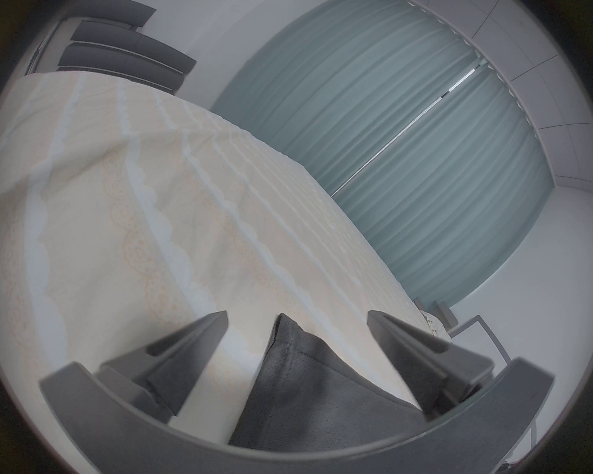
(1) the depth at the spot at x=267, y=213 (cm)?
Solution: 21.2
(2) the depth at the spot at x=181, y=144 (cm)?
Solution: 15.6
(3) the depth at the spot at x=182, y=151 (cm)?
Solution: 15.1
(4) the depth at the spot at x=168, y=143 (cm)?
Solution: 13.5
(5) the depth at the spot at x=378, y=278 (cm)?
Solution: 47.0
(6) the depth at the spot at x=195, y=243 (cm)?
Solution: 10.1
(7) From this vantage point, how far off is the spot at x=314, y=96 (cm)?
Solution: 112.1
(8) distance from the spot at x=314, y=96 to the spot at x=378, y=278 (cm)?
Solution: 152.6
